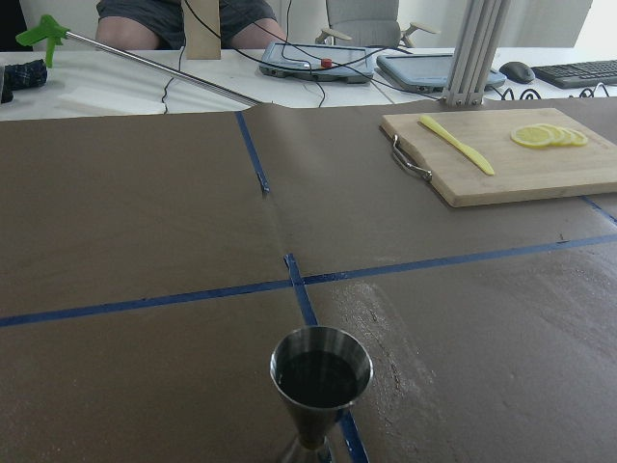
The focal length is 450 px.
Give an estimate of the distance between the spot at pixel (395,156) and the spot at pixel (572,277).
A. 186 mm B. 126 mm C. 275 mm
C.
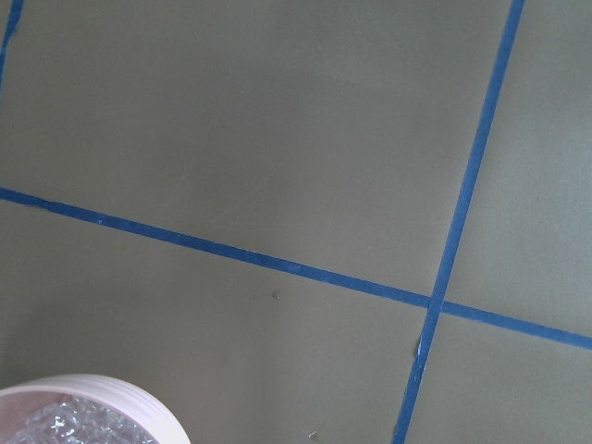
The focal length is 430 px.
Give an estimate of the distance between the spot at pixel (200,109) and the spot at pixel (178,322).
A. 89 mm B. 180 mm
B.
